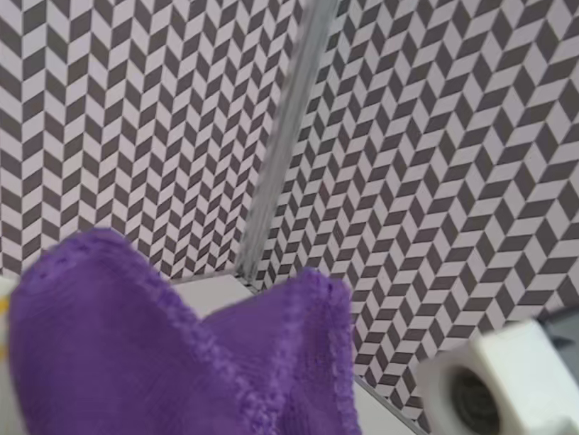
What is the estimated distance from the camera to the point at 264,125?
2.636 feet

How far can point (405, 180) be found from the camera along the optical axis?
0.72 meters

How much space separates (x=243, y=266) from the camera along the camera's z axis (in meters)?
0.90

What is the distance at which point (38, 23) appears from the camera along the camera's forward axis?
18.64 inches

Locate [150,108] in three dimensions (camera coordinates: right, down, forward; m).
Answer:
(-0.180, -0.132, 0.625)

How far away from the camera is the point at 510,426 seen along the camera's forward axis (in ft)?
0.43

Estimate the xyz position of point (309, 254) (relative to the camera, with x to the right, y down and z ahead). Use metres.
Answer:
(0.028, 0.061, 0.821)

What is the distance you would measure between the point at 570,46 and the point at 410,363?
380 millimetres

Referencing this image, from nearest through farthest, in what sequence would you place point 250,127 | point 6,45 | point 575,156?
1. point 6,45
2. point 575,156
3. point 250,127

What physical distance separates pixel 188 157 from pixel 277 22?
0.21m

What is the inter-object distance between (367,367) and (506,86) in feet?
1.25

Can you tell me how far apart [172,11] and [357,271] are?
0.43 meters

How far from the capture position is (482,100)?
2.169ft

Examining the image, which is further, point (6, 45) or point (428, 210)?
point (428, 210)

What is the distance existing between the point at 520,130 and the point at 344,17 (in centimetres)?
27.4

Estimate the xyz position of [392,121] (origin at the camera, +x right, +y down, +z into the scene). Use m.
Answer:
(0.125, -0.112, 0.727)

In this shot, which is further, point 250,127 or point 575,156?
point 250,127

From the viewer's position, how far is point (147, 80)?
0.60 metres

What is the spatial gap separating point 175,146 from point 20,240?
9.82 inches

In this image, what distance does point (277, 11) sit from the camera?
0.72 m

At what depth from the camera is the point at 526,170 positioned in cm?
63.5

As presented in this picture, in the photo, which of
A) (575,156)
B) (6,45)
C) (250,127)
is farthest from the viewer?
(250,127)
